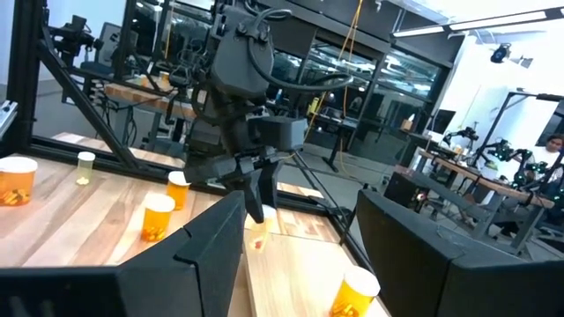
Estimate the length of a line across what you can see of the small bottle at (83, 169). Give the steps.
True span ≈ 6.7 cm
Edges: (80, 184), (87, 152)
Apparent span = sqrt((87 - 80)^2 + (184 - 152)^2) = 33 px
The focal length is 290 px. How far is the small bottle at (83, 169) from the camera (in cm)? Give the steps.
Distance = focal length * true span / apparent span = 290 * 6.7 / 33 = 58.9 cm
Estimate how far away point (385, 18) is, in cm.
456.1
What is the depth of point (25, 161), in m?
0.450
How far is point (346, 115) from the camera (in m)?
4.967
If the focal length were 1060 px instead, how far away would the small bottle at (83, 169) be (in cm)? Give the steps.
Distance = focal length * true span / apparent span = 1060 * 6.7 / 33 = 215.2 cm
